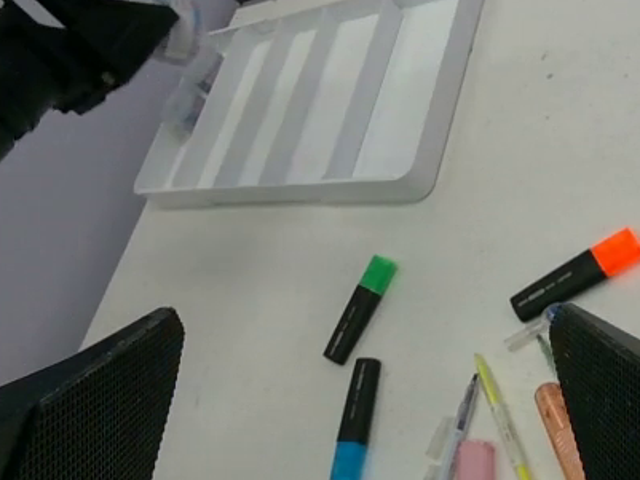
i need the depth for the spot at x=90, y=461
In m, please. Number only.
0.107

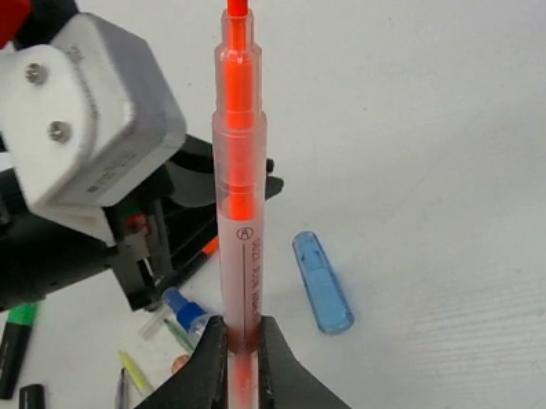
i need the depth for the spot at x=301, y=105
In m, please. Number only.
0.498

